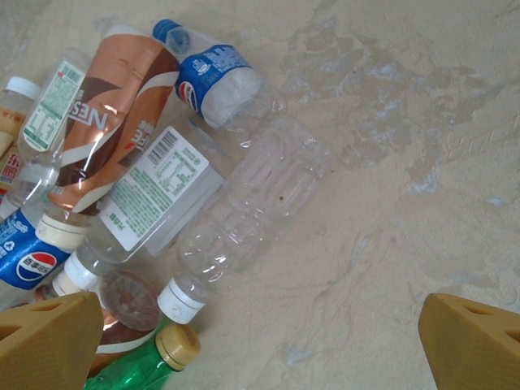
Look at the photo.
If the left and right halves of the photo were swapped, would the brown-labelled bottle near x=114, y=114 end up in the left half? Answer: No.
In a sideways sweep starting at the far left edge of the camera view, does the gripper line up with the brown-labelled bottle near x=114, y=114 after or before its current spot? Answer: Before.
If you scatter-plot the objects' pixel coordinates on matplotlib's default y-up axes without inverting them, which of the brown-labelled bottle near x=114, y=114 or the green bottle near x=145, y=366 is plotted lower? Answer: The brown-labelled bottle.
